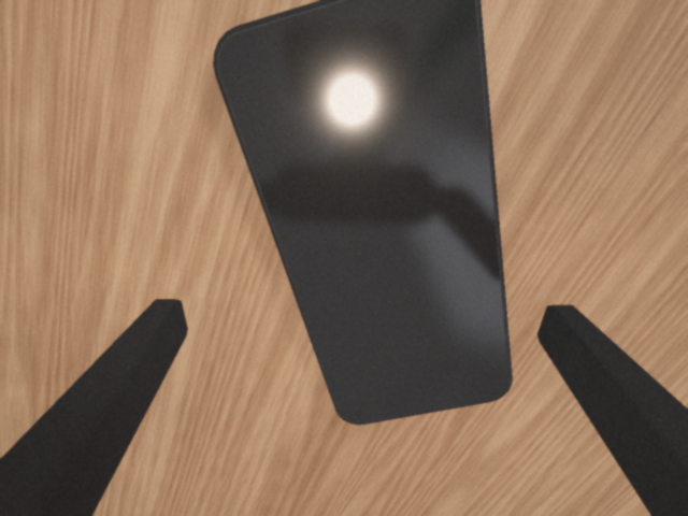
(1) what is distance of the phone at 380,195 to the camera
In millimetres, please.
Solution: 118 millimetres
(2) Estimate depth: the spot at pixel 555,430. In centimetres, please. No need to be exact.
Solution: 17 centimetres
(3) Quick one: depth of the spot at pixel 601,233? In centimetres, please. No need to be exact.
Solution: 13 centimetres
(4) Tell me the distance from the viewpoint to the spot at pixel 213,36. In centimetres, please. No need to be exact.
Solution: 11 centimetres
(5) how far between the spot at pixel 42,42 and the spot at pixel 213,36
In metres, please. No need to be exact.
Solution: 0.05 metres
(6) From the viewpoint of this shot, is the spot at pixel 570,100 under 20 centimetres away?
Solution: yep
